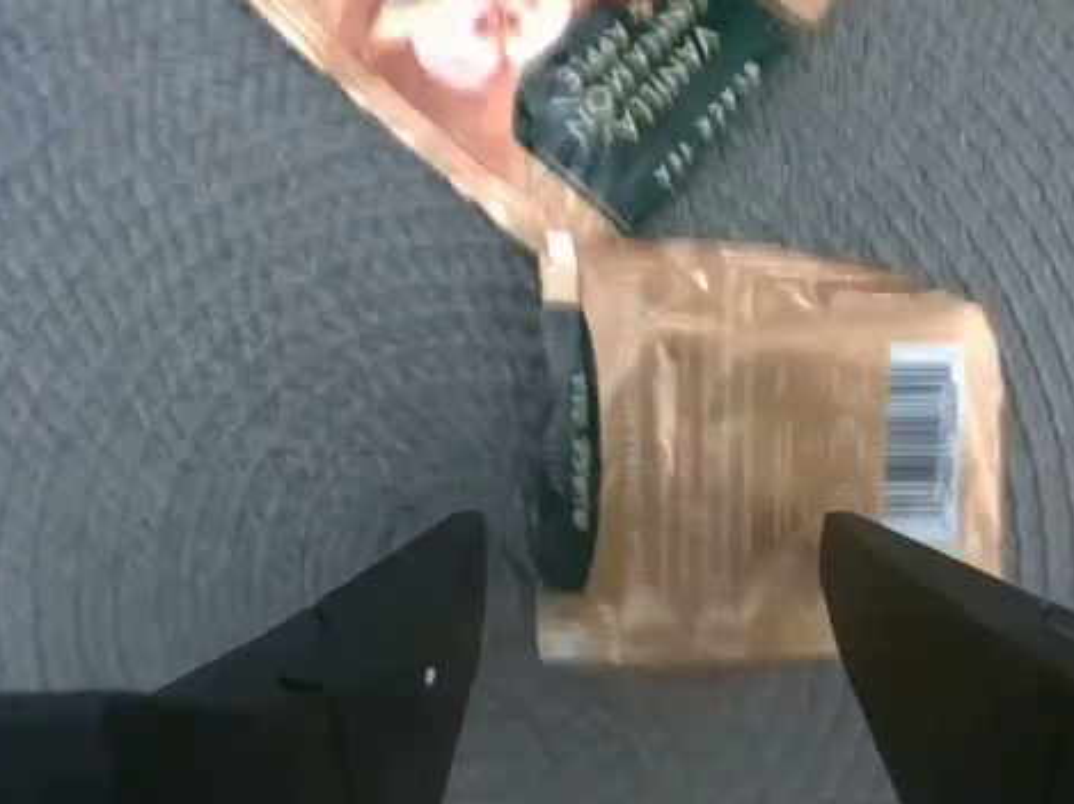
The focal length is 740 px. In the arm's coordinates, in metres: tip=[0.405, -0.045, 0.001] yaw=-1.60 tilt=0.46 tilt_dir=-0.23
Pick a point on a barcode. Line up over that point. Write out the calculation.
Barcode: at (924, 436)
Where the gripper would land: (662, 541)
Offset right in the image ≈ 0.041 m
Offset up in the image ≈ 0.016 m
Image right, in the arm's axes = (cos(yaw), sin(yaw)) = (cos(-1.60), sin(-1.60)) = (-0.029, -1.000)
Image up, in the arm's axes = (-sin(yaw), cos(yaw)) = (1.000, -0.029)
Move = offset right * image right + offset up * image up = 0.041 * (-0.029, -1.000) + 0.016 * (1.000, -0.029) = (0.015, -0.041) m
Goal = tip + move = (0.405, -0.045) + (0.015, -0.041) = (0.420, -0.086) m
Length of the move = sqrt(0.015^2 + (-0.041)^2) = 0.044 m
Lined up to begin with (within 0.02 m)? 0.044 >= 0.02, so no
